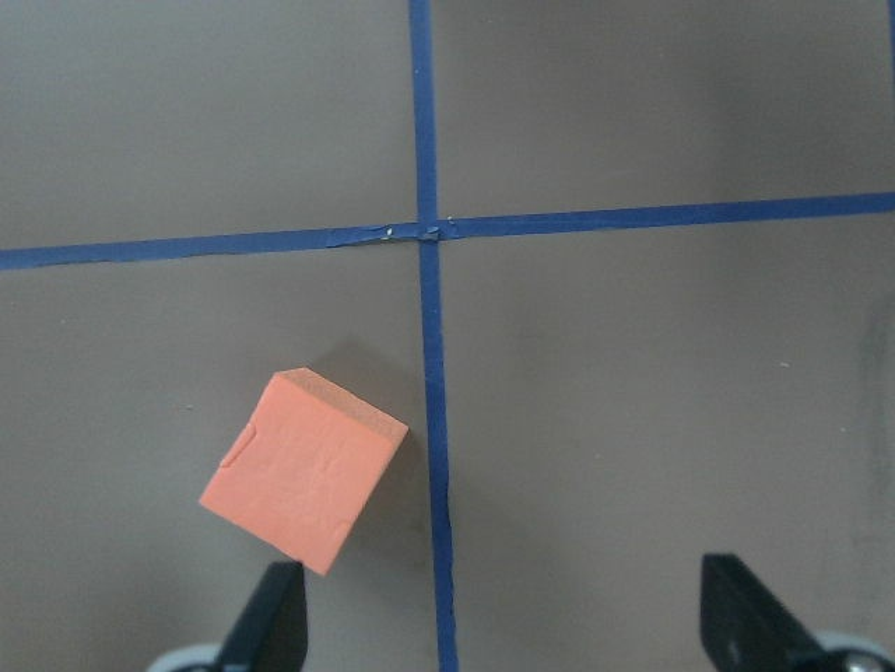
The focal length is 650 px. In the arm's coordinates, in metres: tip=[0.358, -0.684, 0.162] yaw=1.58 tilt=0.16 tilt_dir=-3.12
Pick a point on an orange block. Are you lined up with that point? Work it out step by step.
Orange block: pixel (297, 479)
Spot straight below the gripper: (477, 476)
Gap right in the image ≈ -0.074 m
Gap up in the image ≈ 0.009 m
Image right, in the arm's axes = (cos(yaw), sin(yaw)) = (cos(1.58), sin(1.58)) = (-0.009, 1.000)
Image up, in the arm's axes = (-sin(yaw), cos(yaw)) = (-1.000, -0.009)
Move = gap right × image right + gap up × image up = -0.074 × (-0.009, 1.000) + 0.009 × (-1.000, -0.009) = (-0.008, -0.074) m
Target = tip + move = (0.358, -0.684) + (-0.008, -0.074) = (0.350, -0.758) m
Distance to move = √((-0.008)² + (-0.074)²) = 0.074 m
Lined up (within 0.02 m)? 0.074 ≥ 0.02, so no
